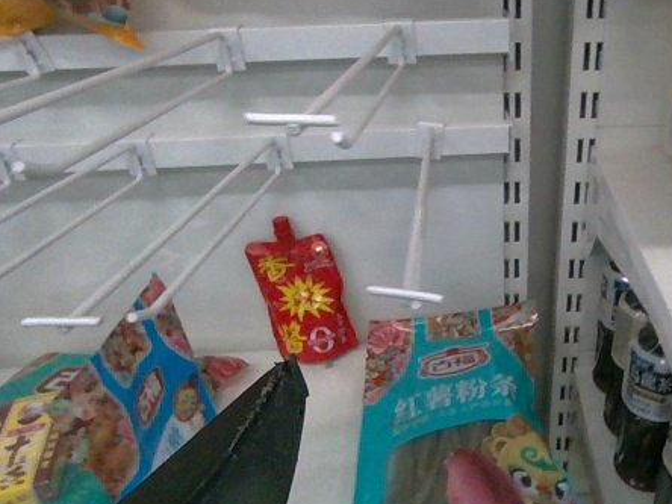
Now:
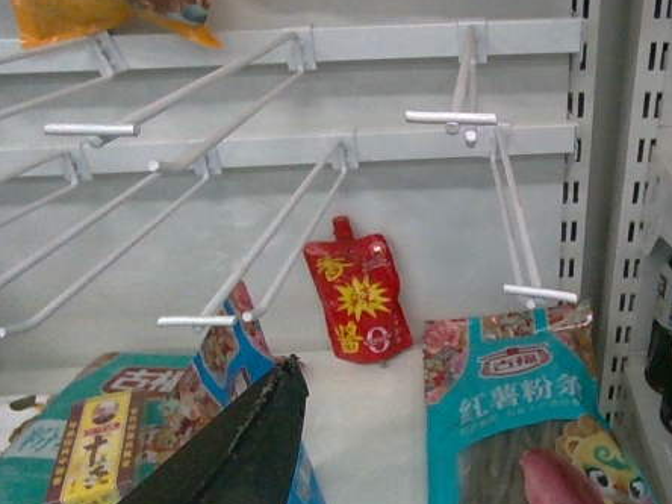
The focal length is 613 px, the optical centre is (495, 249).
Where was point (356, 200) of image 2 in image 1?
[295, 200]
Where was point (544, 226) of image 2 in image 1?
[486, 226]
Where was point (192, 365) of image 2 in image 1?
[89, 365]
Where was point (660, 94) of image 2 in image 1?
[596, 94]
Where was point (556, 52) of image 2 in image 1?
[486, 52]
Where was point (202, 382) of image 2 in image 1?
[101, 382]
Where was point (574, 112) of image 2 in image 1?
[511, 112]
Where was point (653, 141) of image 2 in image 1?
[591, 141]
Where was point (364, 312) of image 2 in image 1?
[306, 312]
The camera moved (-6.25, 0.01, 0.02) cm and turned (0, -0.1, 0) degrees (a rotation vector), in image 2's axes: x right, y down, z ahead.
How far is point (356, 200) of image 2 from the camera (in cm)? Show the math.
Match in image 1: (295, 200)
Lens distortion: small
Without the rotation = (295, 200) rotated by (0, 0.1, 0) degrees = (296, 200)
Disparity in x = 296 − 356 = -60 px
Pixels from centre = 296 − 495 = -199 px
Depth = (focal length × move right − pixels from centre × move ahead) ÷ disparity = (613 × (-6.25) − (-199) × 0.02) ÷ (-60) = (-3831.25 − (-3.98)) ÷ (-60) = -3827.27 ÷ (-60) = 63.8 cm
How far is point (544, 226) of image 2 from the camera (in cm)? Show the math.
Match in image 1: (486, 226)
Lens distortion: small
Without the rotation = (486, 226) rotated by (0, 0.1, 0) degrees = (487, 226)
Disparity in x = 487 − 544 = -57 px
Pixels from centre = 487 − 495 = -8 px
Depth = (focal length × move right − pixels from centre × move ahead) ÷ disparity = (613 × (-6.25) − (-8) × 0.02) ÷ (-57) = (-3831.25 − (-0.16)) ÷ (-57) = -3831.09 ÷ (-57) = 67.2 cm
